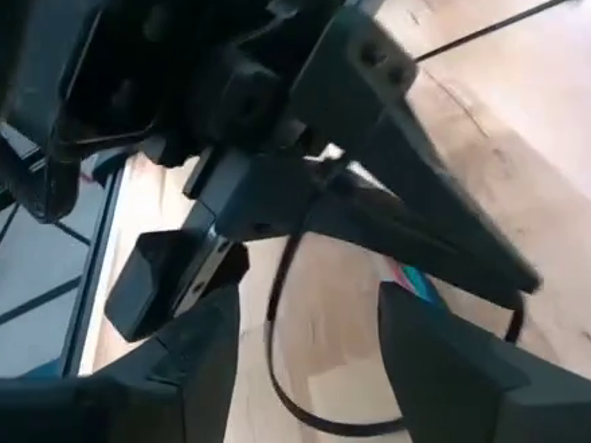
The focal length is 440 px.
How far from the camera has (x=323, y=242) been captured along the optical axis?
22.8 cm

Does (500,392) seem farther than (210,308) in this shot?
No

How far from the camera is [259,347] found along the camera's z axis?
0.203 m

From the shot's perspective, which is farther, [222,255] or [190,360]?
[222,255]

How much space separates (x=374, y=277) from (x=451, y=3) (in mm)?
237

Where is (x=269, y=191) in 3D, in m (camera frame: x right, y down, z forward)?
(-0.007, -0.008, 0.119)

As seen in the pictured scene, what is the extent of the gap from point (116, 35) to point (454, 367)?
92 mm

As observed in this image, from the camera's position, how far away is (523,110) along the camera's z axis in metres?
0.226

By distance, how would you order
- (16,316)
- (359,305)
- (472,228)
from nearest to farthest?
(472,228) < (359,305) < (16,316)

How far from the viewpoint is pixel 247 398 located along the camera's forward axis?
189mm

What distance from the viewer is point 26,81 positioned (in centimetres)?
8.3

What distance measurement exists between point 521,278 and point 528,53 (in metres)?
0.192

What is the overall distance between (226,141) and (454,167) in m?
0.142

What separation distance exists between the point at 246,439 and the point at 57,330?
5.675 feet

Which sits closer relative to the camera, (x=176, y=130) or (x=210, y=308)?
(x=210, y=308)

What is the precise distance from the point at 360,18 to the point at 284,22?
0.023 metres

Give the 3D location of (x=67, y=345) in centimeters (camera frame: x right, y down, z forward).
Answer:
(-14.6, 8.0, 26.9)

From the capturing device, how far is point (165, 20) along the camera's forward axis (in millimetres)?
102

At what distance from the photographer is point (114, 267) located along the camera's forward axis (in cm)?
30.2

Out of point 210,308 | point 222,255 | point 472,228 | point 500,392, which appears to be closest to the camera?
point 500,392

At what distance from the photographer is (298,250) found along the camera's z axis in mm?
232

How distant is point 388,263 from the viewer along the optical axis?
20.2 centimetres

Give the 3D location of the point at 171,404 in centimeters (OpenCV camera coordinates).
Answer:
(-1.5, 2.2, 5.2)
